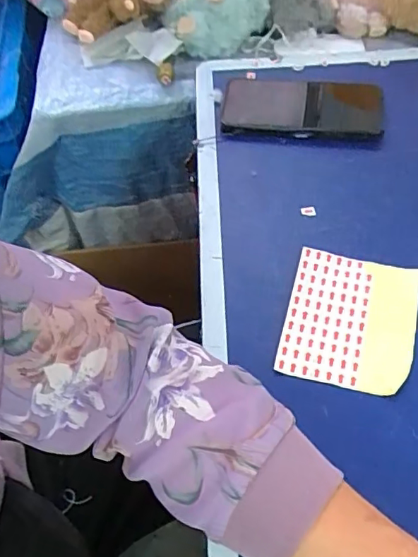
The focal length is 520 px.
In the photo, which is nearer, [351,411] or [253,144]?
[351,411]

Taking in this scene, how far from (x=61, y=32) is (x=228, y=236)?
0.392 metres

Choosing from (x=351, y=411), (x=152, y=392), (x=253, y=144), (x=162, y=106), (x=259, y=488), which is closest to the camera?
(x=259, y=488)

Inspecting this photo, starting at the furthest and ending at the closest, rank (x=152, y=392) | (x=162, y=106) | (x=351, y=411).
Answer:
(x=162, y=106), (x=351, y=411), (x=152, y=392)

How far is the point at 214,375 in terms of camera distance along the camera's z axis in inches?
12.35

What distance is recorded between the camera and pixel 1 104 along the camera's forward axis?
62.3cm

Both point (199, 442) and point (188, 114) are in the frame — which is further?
point (188, 114)

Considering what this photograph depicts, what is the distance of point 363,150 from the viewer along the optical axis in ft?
1.699

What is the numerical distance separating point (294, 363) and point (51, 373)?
0.187 metres

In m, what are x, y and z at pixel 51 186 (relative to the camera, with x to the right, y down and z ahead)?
(-0.210, -0.121, 0.712)

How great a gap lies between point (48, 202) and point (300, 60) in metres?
0.383

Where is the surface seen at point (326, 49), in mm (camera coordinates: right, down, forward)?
(138, -267, 619)

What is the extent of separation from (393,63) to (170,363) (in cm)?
46.6

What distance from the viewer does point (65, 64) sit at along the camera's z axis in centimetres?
65.8

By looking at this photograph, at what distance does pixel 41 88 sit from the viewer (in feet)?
2.122

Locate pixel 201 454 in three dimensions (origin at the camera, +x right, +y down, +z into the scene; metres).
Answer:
(-0.004, 0.101, 0.291)

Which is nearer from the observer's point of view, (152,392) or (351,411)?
(152,392)

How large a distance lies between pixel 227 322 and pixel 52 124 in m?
0.348

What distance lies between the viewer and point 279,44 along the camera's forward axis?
2.170 ft

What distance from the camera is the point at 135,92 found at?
624 mm

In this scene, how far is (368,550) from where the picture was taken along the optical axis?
0.838 ft

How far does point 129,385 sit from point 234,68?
1.374 feet

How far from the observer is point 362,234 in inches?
18.10
